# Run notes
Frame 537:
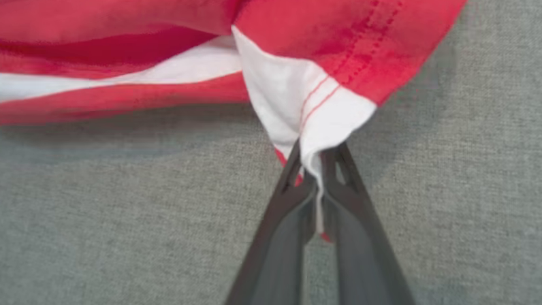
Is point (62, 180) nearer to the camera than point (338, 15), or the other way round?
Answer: Point (338, 15).
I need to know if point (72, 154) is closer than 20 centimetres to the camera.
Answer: Yep.
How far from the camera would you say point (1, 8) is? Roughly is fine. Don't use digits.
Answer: Fourteen centimetres.
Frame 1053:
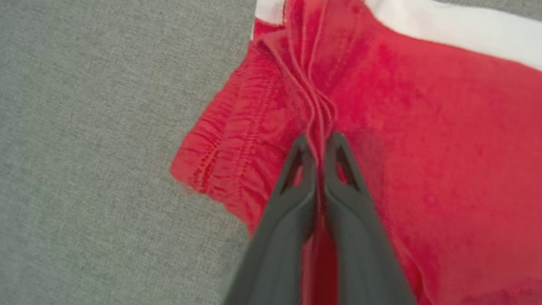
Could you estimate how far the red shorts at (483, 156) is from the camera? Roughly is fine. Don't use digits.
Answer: Fourteen centimetres.
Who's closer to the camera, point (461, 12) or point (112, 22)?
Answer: Point (461, 12).
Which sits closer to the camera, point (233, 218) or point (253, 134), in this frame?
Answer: Point (253, 134).
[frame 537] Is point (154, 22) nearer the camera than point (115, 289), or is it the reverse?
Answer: Point (154, 22).
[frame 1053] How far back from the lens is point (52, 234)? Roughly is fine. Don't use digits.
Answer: Twenty-one centimetres.
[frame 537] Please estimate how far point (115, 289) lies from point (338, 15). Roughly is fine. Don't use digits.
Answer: Fourteen centimetres.
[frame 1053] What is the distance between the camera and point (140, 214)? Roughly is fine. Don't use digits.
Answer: Nineteen centimetres.
